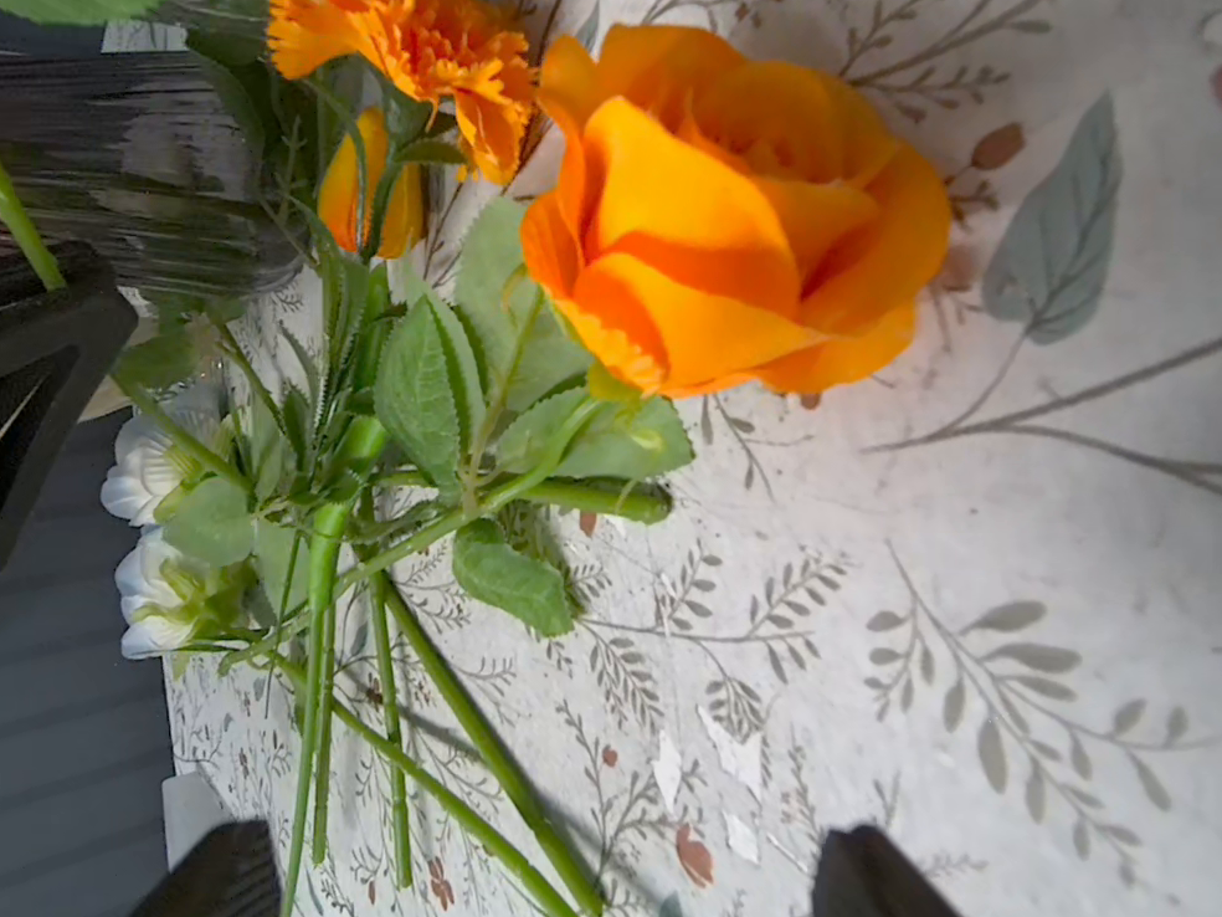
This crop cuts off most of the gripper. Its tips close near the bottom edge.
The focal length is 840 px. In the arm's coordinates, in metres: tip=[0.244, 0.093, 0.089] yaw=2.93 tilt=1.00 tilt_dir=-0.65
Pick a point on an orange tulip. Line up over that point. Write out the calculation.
Orange tulip: pixel (352, 180)
Going straight down, the gripper lands at: (957, 677)
Gap right in the image ~ -0.181 m
Gap up in the image ~ 0.095 m
Image right, in the arm's axes = (cos(yaw), sin(yaw)) = (cos(2.93), sin(2.93)) = (-0.978, 0.210)
Image up, in the arm's axes = (-sin(yaw), cos(yaw)) = (-0.210, -0.978)
Move = gap right * image right + gap up * image up = -0.181 * (-0.978, 0.210) + 0.095 * (-0.210, -0.978) = (0.157, -0.131) m
Target = tip + move = (0.244, 0.093) + (0.157, -0.131) = (0.401, -0.038) m
Distance to move = sqrt(0.157**2 + (-0.131)**2) = 0.204 m
Already lined up (within 0.02 m)? 0.204 >= 0.02, so no
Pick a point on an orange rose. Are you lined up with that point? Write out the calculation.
Orange rose: pixel (740, 232)
Going straight down, the gripper lands at: (957, 677)
Gap right in the image ~ -0.010 m
Gap up in the image ~ 0.069 m
Image right, in the arm's axes = (cos(yaw), sin(yaw)) = (cos(2.93), sin(2.93)) = (-0.978, 0.210)
Image up, in the arm's axes = (-sin(yaw), cos(yaw)) = (-0.210, -0.978)
Move = gap right * image right + gap up * image up = -0.010 * (-0.978, 0.210) + 0.069 * (-0.210, -0.978) = (-0.005, -0.070) m
Target = tip + move = (0.244, 0.093) + (-0.005, -0.070) = (0.239, 0.023) m
Distance to move = sqrt((-0.005)**2 + (-0.070)**2) = 0.070 m
Lined up (within 0.02 m)? 0.070 >= 0.02, so no
